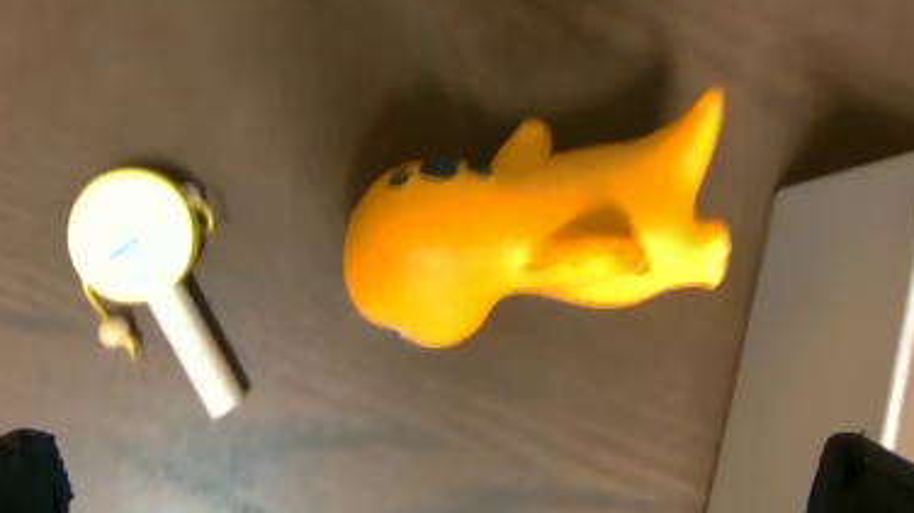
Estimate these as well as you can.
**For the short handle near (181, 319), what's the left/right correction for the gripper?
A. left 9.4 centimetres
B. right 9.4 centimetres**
A

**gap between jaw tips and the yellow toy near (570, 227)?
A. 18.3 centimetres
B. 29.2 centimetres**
A

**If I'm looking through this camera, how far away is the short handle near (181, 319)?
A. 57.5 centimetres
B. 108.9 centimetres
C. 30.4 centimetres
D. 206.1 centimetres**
C

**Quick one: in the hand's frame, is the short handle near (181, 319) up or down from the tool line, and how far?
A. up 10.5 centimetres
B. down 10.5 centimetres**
B

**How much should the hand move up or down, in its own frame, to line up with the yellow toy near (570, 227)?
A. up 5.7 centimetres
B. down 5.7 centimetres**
B

